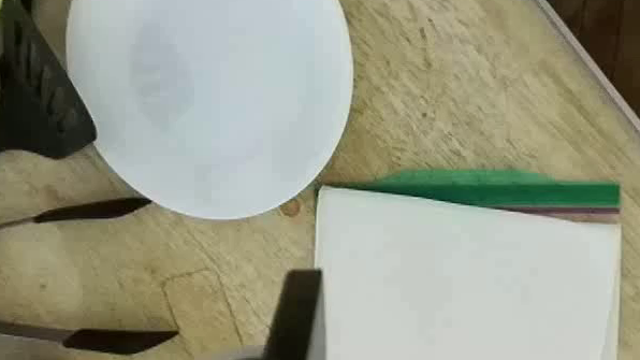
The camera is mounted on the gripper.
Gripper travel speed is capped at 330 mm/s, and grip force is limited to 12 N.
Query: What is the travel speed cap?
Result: 330 mm/s
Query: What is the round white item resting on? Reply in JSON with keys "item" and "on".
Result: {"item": "round white item", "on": "wooden surface"}
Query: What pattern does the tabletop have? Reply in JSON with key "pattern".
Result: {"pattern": "wood grain"}
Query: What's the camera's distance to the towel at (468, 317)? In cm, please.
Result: 42.8 cm
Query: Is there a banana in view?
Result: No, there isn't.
